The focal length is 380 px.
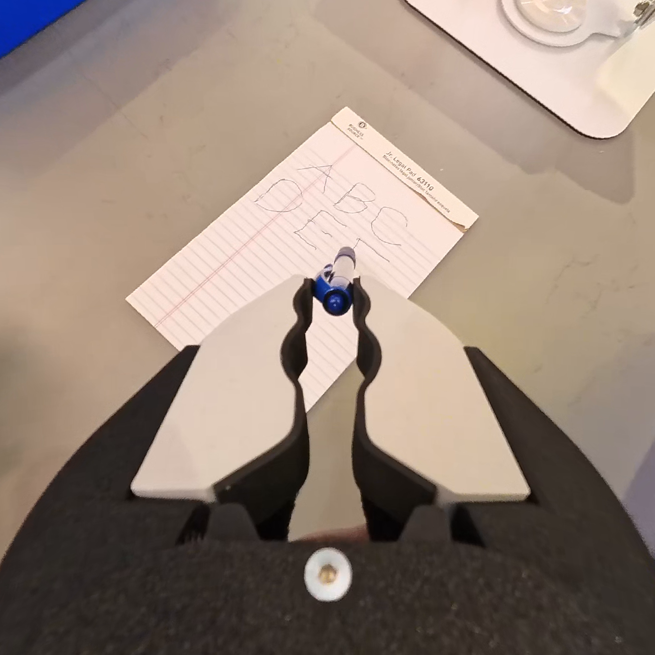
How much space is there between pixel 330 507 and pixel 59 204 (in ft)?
0.828

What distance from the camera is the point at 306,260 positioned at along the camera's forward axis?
0.250 m

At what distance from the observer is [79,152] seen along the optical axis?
25.3cm

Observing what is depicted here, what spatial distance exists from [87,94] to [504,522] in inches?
13.49

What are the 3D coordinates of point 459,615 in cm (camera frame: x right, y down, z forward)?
(1.6, 3.4, 4.7)

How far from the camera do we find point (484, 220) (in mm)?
270

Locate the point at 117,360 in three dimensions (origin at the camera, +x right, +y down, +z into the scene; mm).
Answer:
(-124, 18, 228)

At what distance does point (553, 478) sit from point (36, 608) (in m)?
0.078

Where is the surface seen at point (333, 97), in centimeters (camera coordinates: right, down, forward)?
(0.5, -17.5, 28.0)

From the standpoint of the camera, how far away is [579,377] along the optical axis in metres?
0.251

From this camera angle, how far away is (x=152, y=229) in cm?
24.7

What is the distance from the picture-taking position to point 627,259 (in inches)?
10.72

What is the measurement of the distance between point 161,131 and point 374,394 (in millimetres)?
267

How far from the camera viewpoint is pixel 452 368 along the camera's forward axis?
0.288 feet

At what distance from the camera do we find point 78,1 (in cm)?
27.4

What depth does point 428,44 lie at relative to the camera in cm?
29.8
